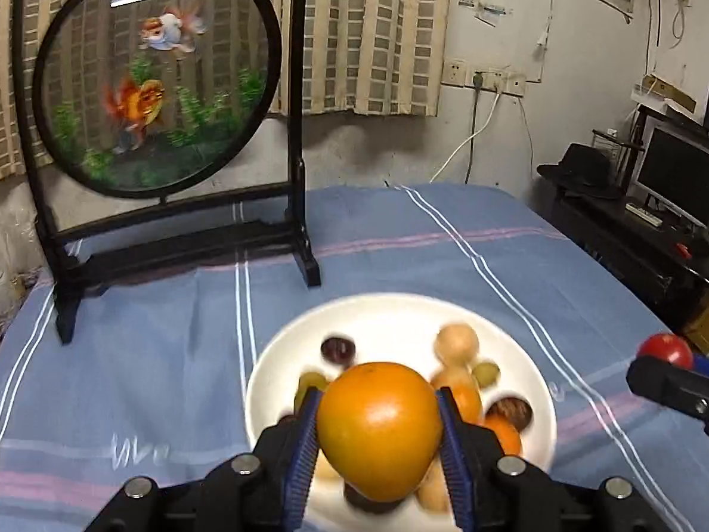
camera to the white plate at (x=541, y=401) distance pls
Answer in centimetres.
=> 29.0 cm.
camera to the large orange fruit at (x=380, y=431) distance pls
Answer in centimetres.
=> 9.0 cm.
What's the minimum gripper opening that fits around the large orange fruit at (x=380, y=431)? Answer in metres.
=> That'd be about 0.035 m.
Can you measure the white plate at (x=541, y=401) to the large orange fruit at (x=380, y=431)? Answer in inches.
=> Somewhere around 9.9 in.
